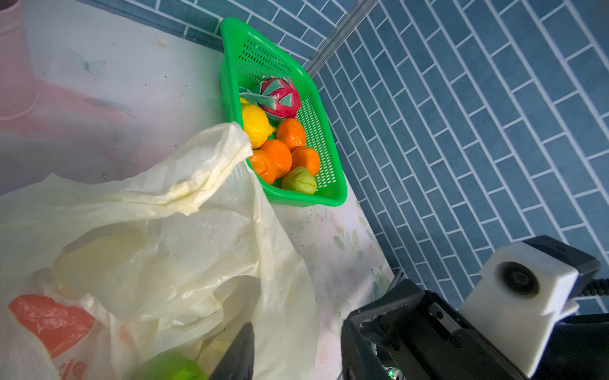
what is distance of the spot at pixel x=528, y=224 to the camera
52 centimeters.

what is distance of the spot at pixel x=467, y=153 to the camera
56 centimeters.

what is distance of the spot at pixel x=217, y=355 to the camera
23 centimeters.

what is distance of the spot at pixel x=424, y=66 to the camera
58 centimeters.

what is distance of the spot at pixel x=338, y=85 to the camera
73 centimeters.

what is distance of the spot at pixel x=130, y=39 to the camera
37 centimeters.

